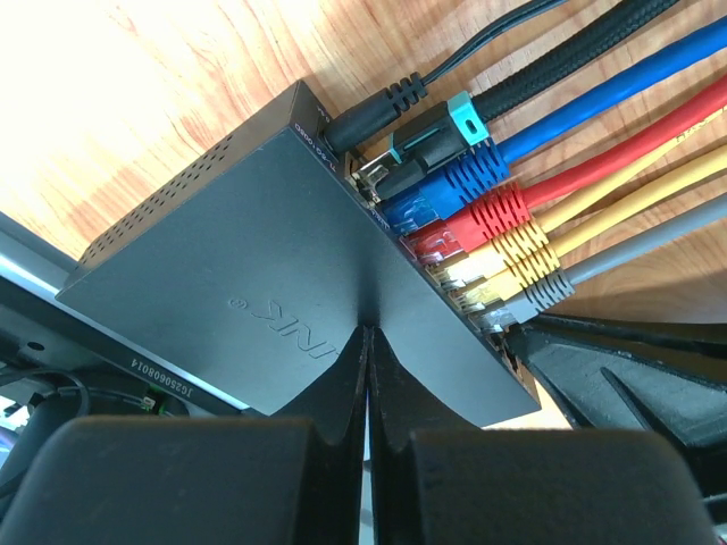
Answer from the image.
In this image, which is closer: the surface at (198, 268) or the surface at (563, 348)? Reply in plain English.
The surface at (198, 268) is nearer.
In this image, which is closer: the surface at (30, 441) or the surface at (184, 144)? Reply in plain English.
The surface at (184, 144) is nearer.
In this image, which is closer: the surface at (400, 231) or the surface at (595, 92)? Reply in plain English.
The surface at (595, 92) is nearer.
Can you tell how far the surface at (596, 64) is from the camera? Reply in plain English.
The camera is 107 mm from the surface at (596, 64).
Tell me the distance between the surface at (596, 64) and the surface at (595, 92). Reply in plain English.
Looks like 15 mm.
